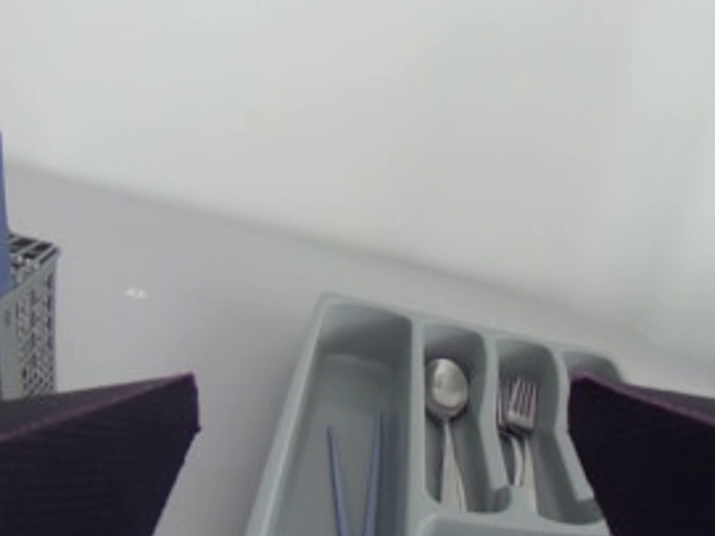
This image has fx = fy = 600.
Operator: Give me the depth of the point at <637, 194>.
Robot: 76.4 cm.
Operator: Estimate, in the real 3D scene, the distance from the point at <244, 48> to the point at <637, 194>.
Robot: 57.2 cm.
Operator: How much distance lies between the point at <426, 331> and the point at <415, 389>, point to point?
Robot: 10.8 cm.
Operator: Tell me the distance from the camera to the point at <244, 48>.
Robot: 74.8 cm.
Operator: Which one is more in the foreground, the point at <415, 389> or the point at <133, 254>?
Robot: The point at <415, 389>.
